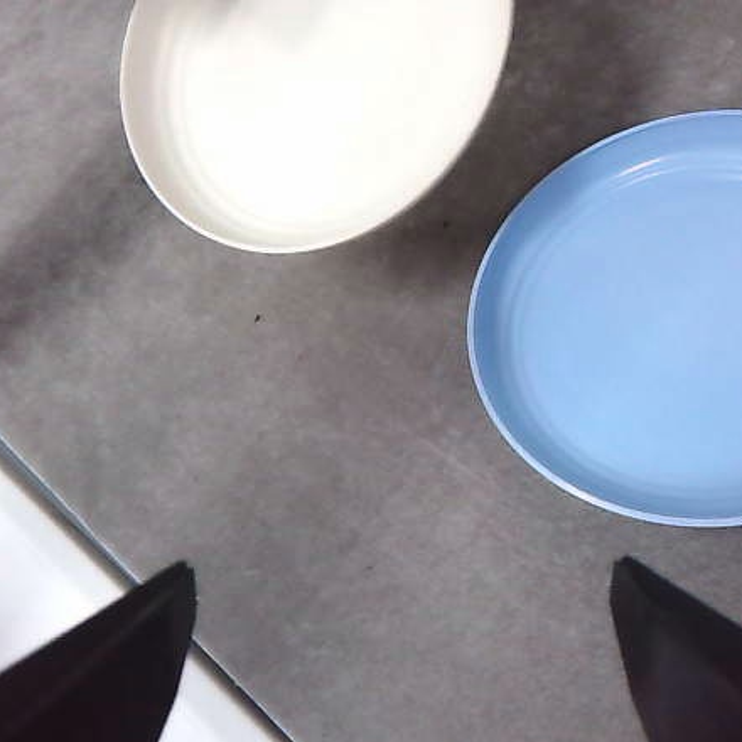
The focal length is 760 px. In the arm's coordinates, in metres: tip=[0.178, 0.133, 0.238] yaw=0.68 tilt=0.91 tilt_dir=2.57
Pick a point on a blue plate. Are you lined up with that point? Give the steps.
Blue plate: pixel (698, 312)
Where the gripper would land if lowered straight down: (610, 713)
Gap right in the picture ≈ 0.061 m
Gap up in the picture ≈ 0.168 m
Picture right, in the arm's axes = (cos(yaw), sin(yaw)) = (cos(0.68), sin(0.68)) = (0.778, 0.629)
Picture up, in the arm's axes = (-sin(yaw), cos(yaw)) = (-0.629, 0.778)
Move = gap right × picture right + gap up × picture up = 0.061 × (0.778, 0.629) + 0.168 × (-0.629, 0.778) = (-0.058, 0.169) m
New position = tip + move = (0.178, 0.133) + (-0.058, 0.169) = (0.120, 0.302) m
Distance to move = √((-0.058)² + 0.169²) = 0.179 m
Lined up (within 0.02 m)? 0.179 ≥ 0.02, so no
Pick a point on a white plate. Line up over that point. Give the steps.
White plate: pixel (290, 125)
Where the gripper would land if lowered straight down: (610, 713)
Gap right in the picture ≈ -0.109 m
Gap up in the picture ≈ 0.264 m
Picture right, in the arm's axes = (cos(yaw), sin(yaw)) = (cos(0.68), sin(0.68)) = (0.778, 0.629)
Picture up, in the arm's axes = (-sin(yaw), cos(yaw)) = (-0.629, 0.778)
Move = gap right × picture right + gap up × picture up = -0.109 × (0.778, 0.629) + 0.264 × (-0.629, 0.778) = (-0.251, 0.137) m
New position = tip + move = (0.178, 0.133) + (-0.251, 0.137) = (-0.073, 0.270) m
Distance to move = √((-0.251)² + 0.137²) = 0.286 m
Lined up to begin with (within 0.02 m)? 0.286 ≥ 0.02, so no
